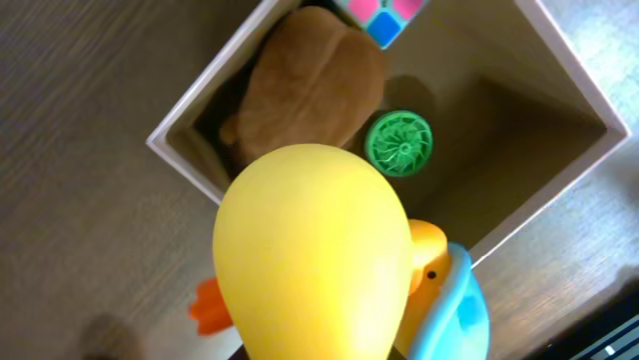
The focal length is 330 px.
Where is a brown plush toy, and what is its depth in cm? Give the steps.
Position in the image: (312, 100)
Edges: (254, 68), (355, 131)
Size in pixels = sqrt((355 - 254)^2 + (131 - 68)^2) = 119 px
True size ≈ 6.5 cm
Distance from the camera = focal length * true size / size in pixels = 330 * 6.5 / 119 = 18.0 cm
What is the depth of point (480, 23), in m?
0.203
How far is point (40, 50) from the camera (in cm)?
24.7
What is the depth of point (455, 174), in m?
0.273
